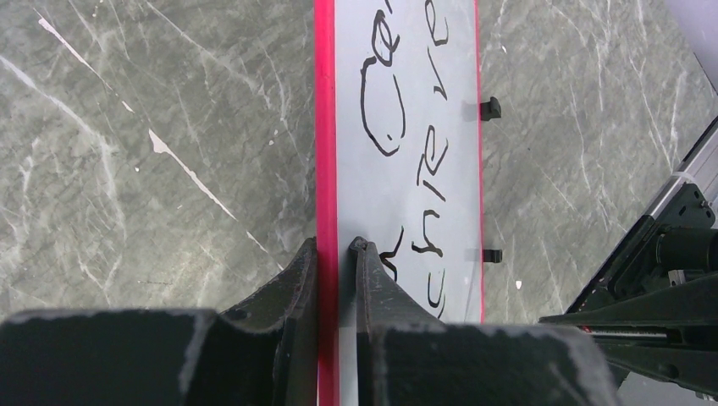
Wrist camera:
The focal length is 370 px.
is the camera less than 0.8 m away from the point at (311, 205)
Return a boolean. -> True
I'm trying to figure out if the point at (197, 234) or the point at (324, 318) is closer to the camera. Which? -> The point at (324, 318)
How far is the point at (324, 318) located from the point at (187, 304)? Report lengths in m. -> Approximately 0.23 m
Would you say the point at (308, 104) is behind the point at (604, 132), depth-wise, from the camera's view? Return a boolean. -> False
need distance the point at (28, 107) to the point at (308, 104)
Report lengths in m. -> Approximately 0.22 m
